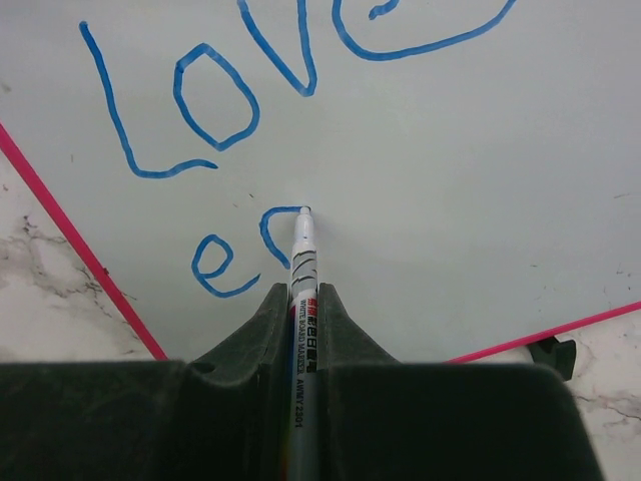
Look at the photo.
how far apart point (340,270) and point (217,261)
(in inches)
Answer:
~2.4 inches.
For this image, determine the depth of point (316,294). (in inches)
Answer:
~5.3 inches.
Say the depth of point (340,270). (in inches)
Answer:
~8.1 inches.
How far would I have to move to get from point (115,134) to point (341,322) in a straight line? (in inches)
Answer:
~4.8 inches.
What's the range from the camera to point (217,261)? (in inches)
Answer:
~7.6 inches.
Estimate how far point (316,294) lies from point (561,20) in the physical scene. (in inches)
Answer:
~6.0 inches.
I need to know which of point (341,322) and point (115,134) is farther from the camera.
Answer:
Point (115,134).
